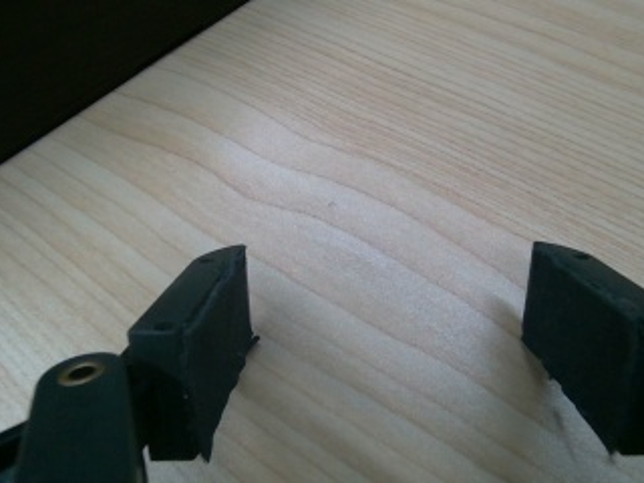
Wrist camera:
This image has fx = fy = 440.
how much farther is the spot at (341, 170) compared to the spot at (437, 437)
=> 0.038 metres
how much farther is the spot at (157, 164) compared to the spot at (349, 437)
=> 0.042 metres
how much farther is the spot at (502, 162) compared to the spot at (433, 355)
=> 0.027 metres
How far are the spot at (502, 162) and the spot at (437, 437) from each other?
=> 0.080 metres
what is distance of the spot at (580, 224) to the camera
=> 0.115 metres
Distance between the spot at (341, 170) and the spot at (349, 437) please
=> 0.073 metres
